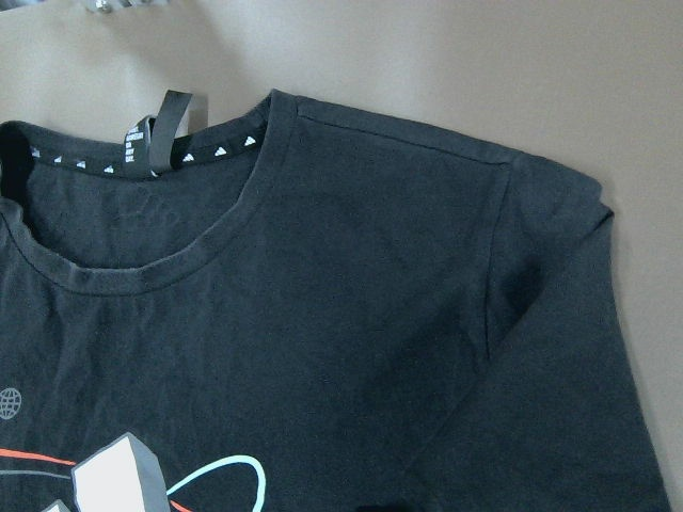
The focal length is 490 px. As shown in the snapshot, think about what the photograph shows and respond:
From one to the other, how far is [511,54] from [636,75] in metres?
0.067

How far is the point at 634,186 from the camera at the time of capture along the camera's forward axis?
0.250 metres

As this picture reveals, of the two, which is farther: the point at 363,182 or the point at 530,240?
the point at 363,182

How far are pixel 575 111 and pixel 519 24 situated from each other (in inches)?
2.66

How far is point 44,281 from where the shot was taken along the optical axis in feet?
1.008

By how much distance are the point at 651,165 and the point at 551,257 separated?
0.233 ft

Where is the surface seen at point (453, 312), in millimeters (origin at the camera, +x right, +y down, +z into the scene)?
(56, 29, 251)

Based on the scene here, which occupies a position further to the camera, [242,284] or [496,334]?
[242,284]

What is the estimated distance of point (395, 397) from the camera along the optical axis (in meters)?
0.245

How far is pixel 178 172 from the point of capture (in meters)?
0.311

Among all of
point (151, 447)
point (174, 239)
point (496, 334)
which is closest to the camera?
point (496, 334)

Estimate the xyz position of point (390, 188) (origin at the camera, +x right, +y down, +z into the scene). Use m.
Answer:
(0.027, -0.037, 0.279)

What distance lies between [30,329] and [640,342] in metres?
0.338

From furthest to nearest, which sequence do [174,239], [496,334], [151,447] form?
[174,239] > [151,447] > [496,334]

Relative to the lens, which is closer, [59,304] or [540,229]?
[540,229]

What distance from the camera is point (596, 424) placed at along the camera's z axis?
0.724 ft

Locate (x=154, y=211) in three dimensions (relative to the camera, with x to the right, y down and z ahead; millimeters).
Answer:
(-118, -27, 310)

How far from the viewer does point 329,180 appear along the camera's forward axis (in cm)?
28.8

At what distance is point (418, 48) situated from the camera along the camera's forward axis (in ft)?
0.998

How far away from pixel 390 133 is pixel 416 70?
1.82 inches

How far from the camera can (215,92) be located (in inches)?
13.07

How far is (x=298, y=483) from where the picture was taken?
0.800ft

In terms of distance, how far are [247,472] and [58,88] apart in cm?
31.1
